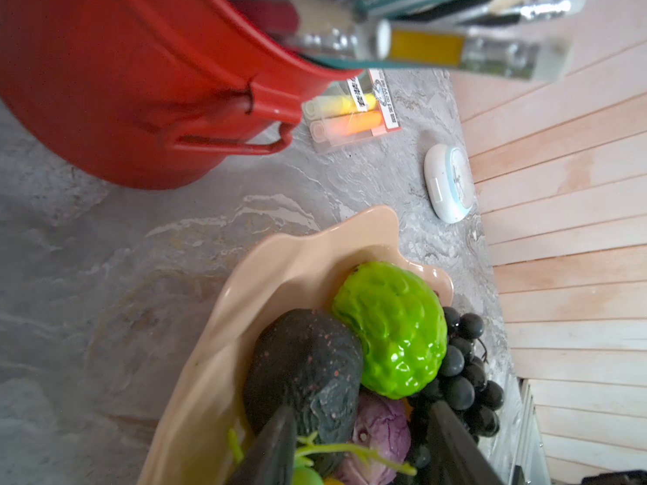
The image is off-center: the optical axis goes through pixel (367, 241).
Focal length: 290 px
Vector, fingertips to the bumpy lime-green ball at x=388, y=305, camera axes x right, y up, z backward, millimetres. -> 16, 24, -67
